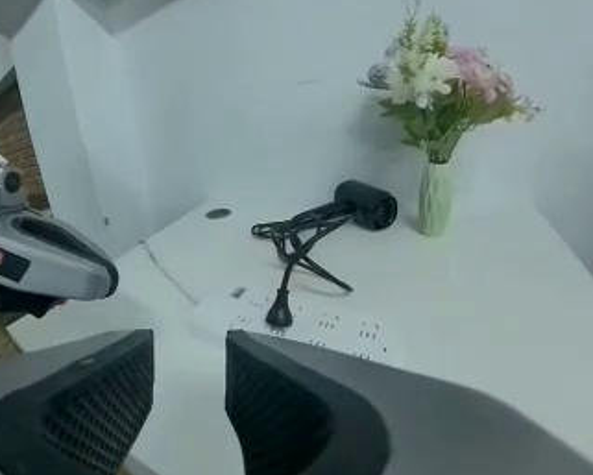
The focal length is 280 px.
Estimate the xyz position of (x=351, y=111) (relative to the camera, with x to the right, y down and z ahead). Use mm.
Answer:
(129, -260, 582)

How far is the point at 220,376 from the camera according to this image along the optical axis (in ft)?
0.922

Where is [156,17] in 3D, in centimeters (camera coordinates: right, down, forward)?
(-35.1, -62.1, 56.4)

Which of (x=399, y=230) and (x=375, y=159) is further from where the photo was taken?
(x=375, y=159)

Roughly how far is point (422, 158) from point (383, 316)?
1.235ft

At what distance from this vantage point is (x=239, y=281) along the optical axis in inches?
17.04

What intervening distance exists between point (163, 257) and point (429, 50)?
1.819 feet

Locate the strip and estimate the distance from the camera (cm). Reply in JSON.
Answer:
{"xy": [326, 329], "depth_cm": 30.1}

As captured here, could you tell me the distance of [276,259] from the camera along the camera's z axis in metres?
0.489

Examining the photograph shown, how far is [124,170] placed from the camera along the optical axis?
0.752m

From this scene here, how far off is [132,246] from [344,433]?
94.5cm

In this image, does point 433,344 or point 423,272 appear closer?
point 433,344

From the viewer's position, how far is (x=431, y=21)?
1.118 feet

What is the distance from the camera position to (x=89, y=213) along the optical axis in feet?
2.402

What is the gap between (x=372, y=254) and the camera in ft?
1.596

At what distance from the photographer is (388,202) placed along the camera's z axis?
21.22 inches

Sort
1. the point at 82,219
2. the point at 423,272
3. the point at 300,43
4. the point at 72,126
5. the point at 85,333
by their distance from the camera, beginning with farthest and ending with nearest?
the point at 82,219
the point at 72,126
the point at 300,43
the point at 423,272
the point at 85,333

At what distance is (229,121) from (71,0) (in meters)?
0.642
